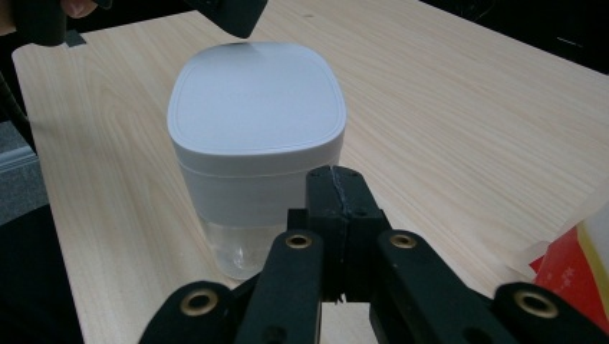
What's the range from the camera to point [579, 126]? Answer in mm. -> Its depth is about 322 mm.
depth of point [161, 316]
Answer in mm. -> Looks like 54 mm.
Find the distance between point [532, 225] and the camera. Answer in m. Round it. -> Close to 0.23 m.
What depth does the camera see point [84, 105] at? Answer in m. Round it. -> Maybe 0.31 m.
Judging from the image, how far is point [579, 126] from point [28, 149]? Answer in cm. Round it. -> It's about 146 cm.
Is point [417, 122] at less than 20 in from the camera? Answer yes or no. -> yes
